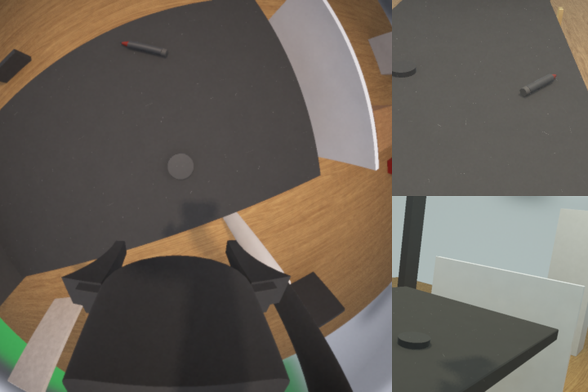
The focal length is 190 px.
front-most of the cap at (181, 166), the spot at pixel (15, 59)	cap at (181, 166)
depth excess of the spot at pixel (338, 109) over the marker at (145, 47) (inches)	5
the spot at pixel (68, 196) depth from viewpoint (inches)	15
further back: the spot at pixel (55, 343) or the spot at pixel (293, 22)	spot at pixel (55, 343)
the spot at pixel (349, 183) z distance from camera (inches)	60
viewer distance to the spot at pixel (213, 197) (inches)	17
